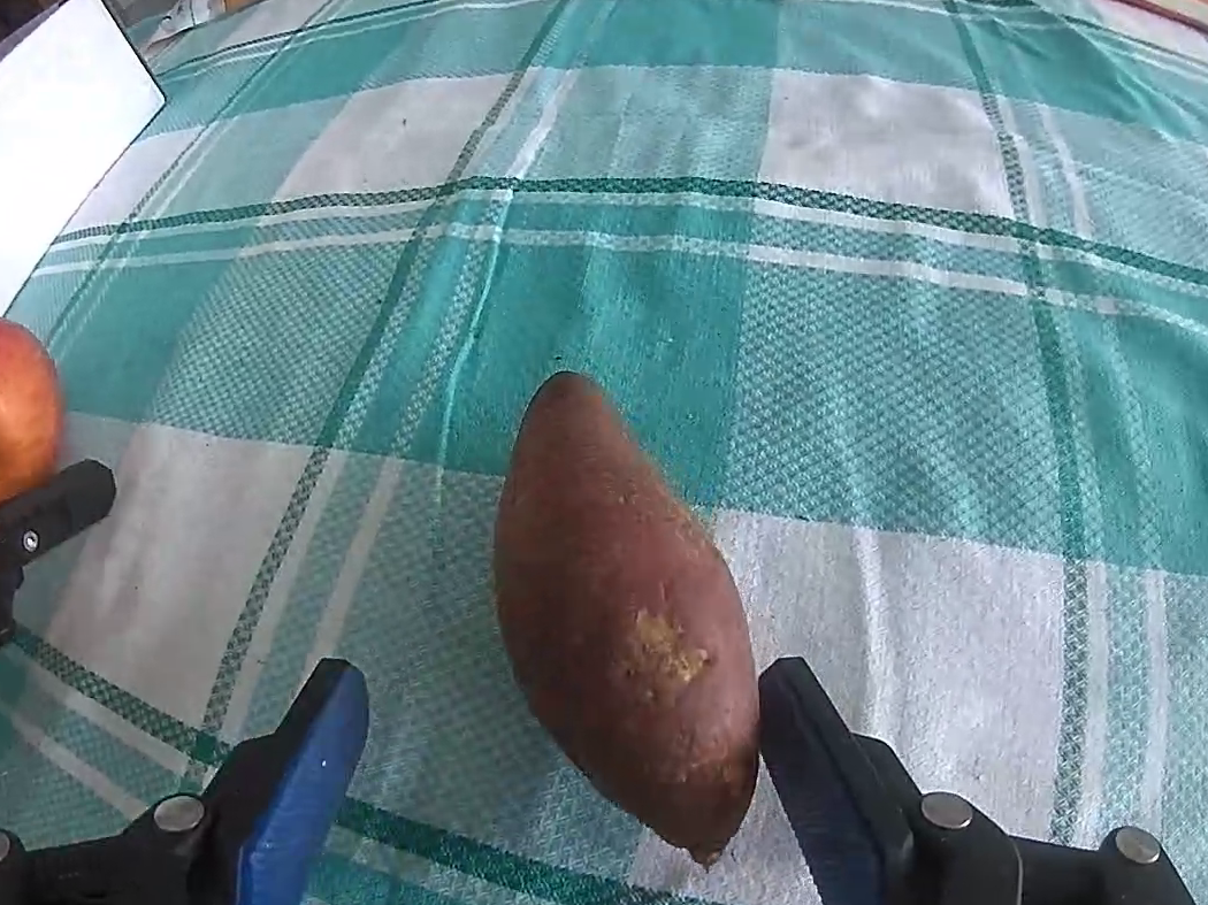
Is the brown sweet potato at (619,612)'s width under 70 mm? yes
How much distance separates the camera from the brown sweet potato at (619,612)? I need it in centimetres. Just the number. 9.6
